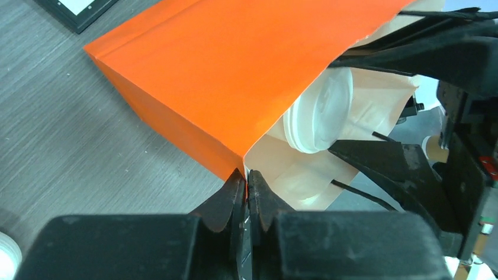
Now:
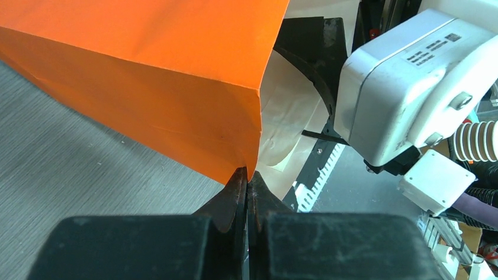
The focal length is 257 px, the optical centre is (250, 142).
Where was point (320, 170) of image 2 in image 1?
hidden
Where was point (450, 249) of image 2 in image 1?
hidden
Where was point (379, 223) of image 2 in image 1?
on the gripper
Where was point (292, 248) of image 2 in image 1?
on the gripper
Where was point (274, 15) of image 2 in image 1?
[261, 112]
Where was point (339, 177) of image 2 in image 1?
hidden
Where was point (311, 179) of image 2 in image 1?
hidden
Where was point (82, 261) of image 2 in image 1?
on the gripper
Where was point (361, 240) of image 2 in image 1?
on the gripper
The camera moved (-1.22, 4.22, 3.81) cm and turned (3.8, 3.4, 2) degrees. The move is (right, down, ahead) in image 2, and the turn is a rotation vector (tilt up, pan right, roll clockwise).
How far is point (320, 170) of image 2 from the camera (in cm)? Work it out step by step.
In image 1: hidden, so can't triangulate
Depth ≈ 47.5 cm
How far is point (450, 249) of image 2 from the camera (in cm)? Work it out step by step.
In image 1: hidden, so can't triangulate
Depth ≈ 72.0 cm
